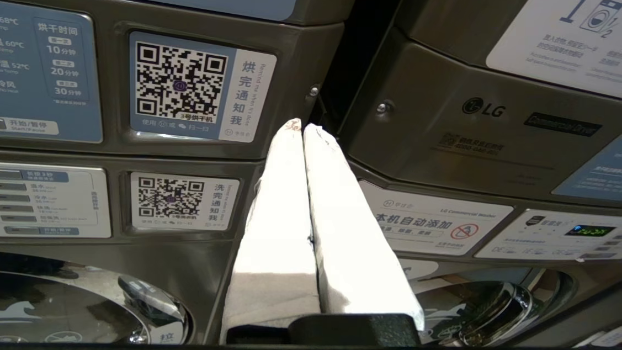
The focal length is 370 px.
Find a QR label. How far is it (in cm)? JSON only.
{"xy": [186, 202], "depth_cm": 36.1}
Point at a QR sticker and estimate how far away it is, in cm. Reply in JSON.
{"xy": [179, 73], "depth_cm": 25.6}
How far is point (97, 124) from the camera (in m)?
0.273
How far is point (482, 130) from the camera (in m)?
0.322
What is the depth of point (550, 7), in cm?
24.4
